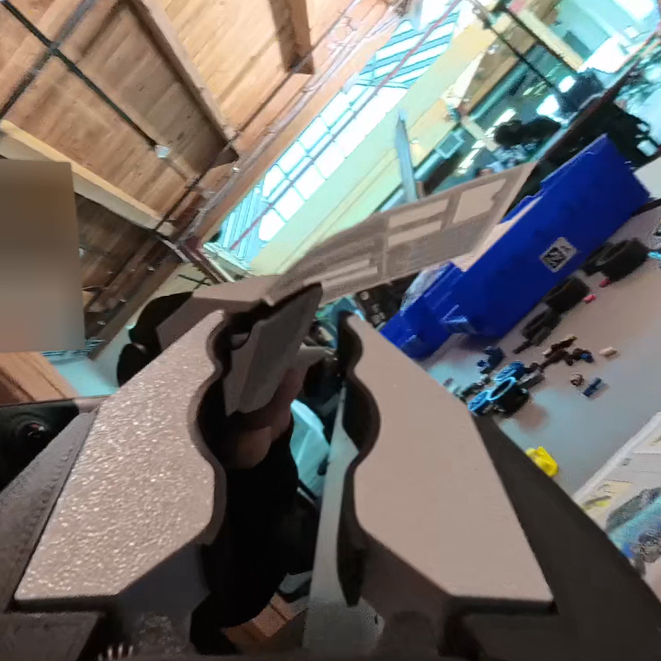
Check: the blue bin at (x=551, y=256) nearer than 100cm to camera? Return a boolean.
true
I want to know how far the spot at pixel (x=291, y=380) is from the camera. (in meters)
~0.238m
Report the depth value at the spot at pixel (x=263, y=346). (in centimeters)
~18.6cm
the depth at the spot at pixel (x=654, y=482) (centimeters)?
~23.4cm
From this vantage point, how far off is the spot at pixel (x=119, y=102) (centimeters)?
~386.3cm
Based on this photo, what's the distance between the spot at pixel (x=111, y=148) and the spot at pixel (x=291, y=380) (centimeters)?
~466.9cm
